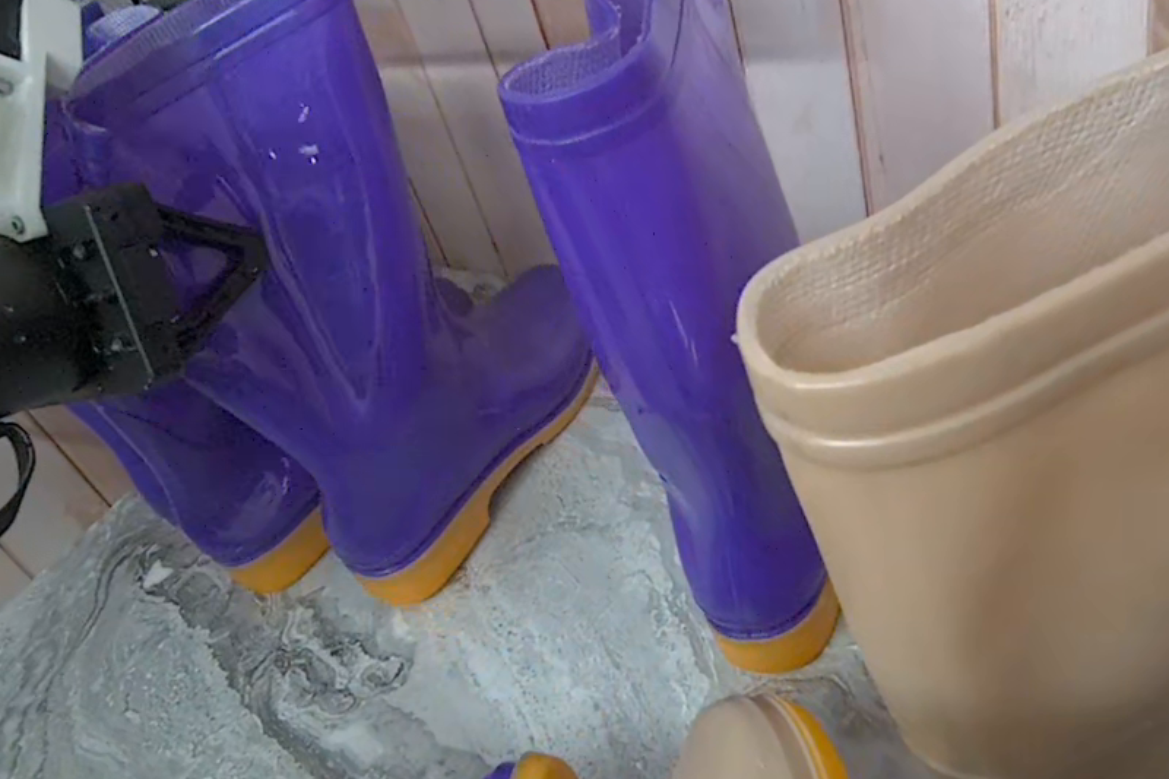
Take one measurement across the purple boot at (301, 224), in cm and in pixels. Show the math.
Real span: about 27.0 cm
Edge pixels: (158, 17), (491, 499)
Span in the image = sqrt((491 - 158)^2 + (499 - 17)^2) = 586 px
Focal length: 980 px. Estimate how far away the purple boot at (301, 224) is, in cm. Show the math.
Distance = focal length * real span / span in the image = 980 * 27.0 / 586 = 45.2 cm
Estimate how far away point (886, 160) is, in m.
0.55
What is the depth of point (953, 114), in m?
0.51
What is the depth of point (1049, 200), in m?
0.18
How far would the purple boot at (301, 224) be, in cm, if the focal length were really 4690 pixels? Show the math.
Distance = focal length * real span / span in the image = 4690 * 27.0 / 586 = 216.1 cm
